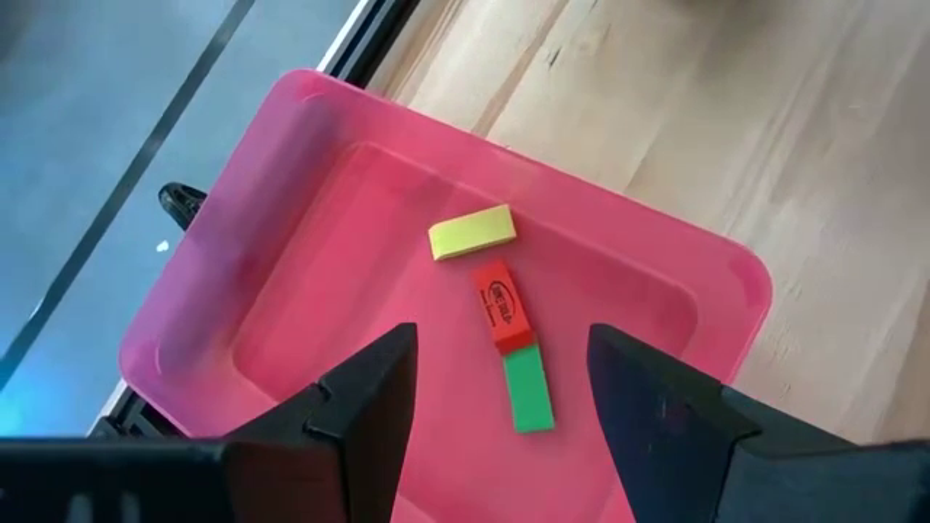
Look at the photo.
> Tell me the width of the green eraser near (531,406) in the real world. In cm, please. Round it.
2 cm, roughly.
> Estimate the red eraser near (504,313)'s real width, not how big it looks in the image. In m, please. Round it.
Looks like 0.02 m.
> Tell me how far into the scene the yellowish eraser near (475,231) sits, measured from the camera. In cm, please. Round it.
About 27 cm from the camera.
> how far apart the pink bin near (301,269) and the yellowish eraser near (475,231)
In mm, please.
Around 117 mm.
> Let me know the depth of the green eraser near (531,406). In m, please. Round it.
I'd say 0.24 m.
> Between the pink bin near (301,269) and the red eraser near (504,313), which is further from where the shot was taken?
My answer is the pink bin.
